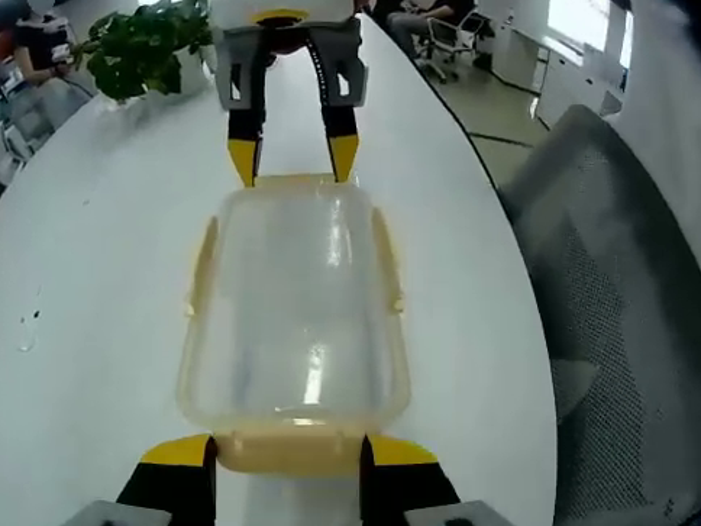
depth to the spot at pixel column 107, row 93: 40.2 cm
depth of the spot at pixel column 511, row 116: 223.1 cm
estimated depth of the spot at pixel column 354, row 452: 10.4 cm
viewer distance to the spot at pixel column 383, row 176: 36.9 cm
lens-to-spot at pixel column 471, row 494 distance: 17.1 cm
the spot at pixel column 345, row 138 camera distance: 20.2 cm
